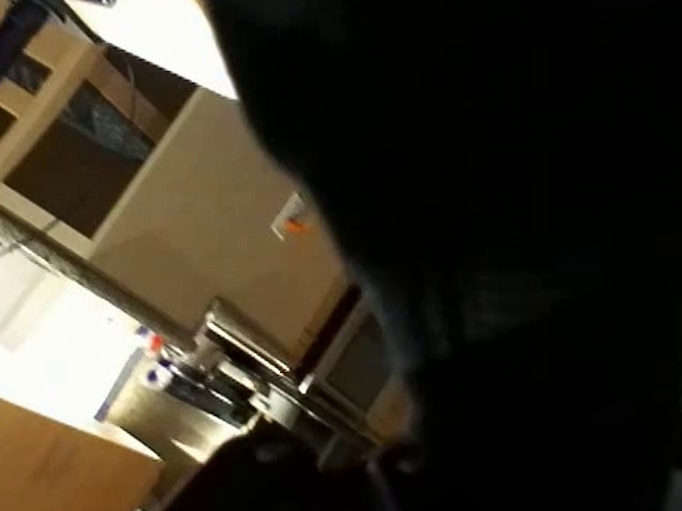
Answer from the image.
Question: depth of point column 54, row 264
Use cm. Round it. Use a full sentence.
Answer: The camera is separated from point column 54, row 264 by 211 centimeters.

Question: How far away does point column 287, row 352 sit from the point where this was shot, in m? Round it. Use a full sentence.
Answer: In this image, the depth of point column 287, row 352 is roughly 2.82 meters.

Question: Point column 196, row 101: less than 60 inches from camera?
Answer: No

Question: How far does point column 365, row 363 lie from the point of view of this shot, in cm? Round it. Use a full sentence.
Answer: In this image, the depth of point column 365, row 363 is roughly 442 centimeters.

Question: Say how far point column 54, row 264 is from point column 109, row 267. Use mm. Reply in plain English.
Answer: Straight-line distance, point column 54, row 264 to point column 109, row 267: 121 millimeters.

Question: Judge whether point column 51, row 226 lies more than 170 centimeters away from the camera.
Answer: Yes

